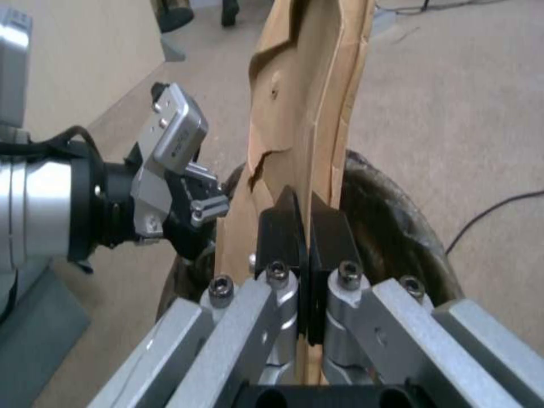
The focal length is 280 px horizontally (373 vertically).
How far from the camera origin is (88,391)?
1.874 ft

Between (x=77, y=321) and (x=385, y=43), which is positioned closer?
(x=77, y=321)

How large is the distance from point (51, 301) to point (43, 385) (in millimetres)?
137

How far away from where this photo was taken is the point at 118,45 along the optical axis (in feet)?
4.139

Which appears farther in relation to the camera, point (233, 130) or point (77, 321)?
point (233, 130)

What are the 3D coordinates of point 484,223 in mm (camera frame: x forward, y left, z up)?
(626, -480, -34)

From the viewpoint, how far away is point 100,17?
118.1cm

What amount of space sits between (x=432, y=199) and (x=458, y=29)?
32.23 inches

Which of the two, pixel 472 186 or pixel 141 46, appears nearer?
pixel 472 186

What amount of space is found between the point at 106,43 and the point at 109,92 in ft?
0.510

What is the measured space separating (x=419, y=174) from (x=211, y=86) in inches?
37.66

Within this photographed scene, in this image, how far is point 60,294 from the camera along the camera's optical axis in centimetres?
58.2

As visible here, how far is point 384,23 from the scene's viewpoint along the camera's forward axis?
4.347ft

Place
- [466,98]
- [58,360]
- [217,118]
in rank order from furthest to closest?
[217,118]
[466,98]
[58,360]

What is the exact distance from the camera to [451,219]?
0.654 m

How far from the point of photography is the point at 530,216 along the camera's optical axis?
61.2cm

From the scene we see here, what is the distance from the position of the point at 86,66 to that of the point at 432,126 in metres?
1.337

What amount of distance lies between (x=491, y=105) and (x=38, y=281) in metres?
1.204

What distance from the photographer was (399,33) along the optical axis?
1.237m

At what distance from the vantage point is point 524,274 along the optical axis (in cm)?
54.9

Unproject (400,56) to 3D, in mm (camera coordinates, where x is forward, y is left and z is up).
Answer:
(1104, -509, 441)

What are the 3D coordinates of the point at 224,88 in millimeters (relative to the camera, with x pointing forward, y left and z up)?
(1270, 224, 399)

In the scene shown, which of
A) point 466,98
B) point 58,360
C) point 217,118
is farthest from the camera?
point 217,118
